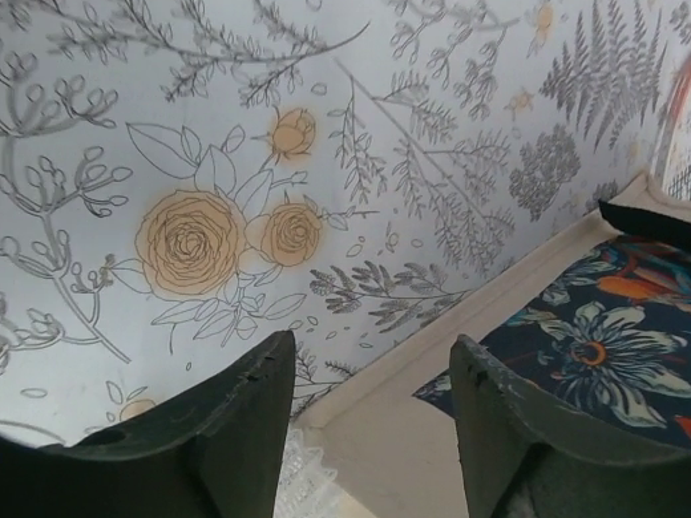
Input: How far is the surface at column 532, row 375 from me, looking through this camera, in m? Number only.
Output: 0.232
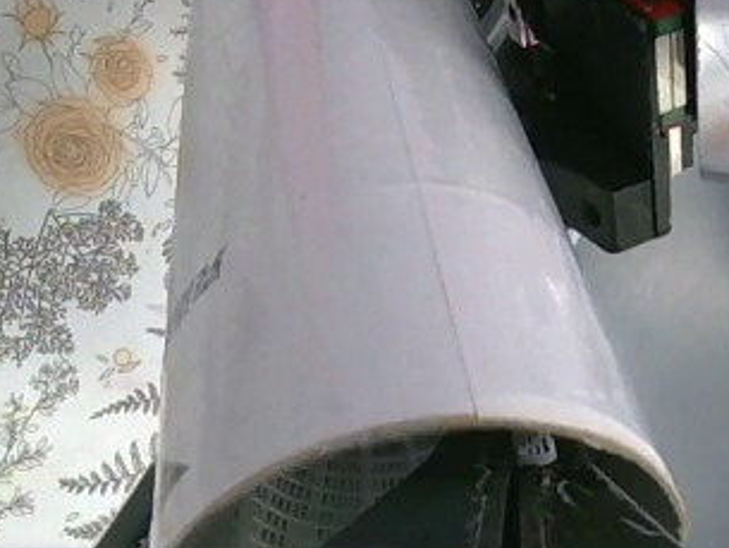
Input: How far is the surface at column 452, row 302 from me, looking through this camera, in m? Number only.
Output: 0.117
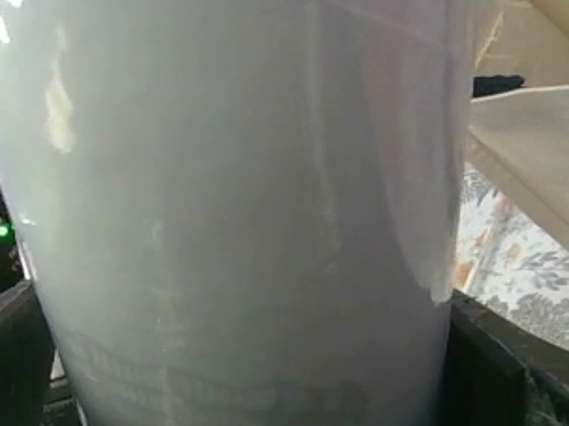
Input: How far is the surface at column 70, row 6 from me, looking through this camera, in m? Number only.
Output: 0.076
